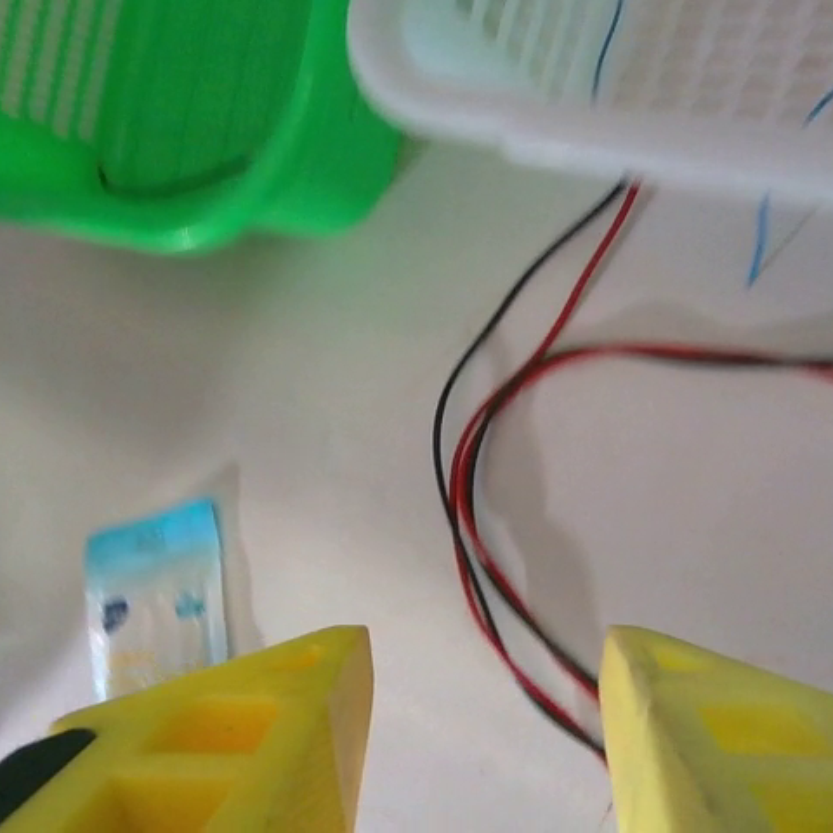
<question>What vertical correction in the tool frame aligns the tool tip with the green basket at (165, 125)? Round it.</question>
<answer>Move the gripper 5 cm up.</answer>
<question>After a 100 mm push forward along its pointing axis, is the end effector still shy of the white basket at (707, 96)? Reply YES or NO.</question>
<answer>YES</answer>
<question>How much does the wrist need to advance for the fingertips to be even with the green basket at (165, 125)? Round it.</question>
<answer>Roughly 34 cm ahead of the tips.</answer>
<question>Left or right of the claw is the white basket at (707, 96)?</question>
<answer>The white basket at (707, 96)? right.</answer>
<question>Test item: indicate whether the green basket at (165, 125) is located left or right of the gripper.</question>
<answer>My answer: left.</answer>
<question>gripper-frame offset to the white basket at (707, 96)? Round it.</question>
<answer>The gripper should go 8 cm right, 7 cm up and 21 cm forward.</answer>
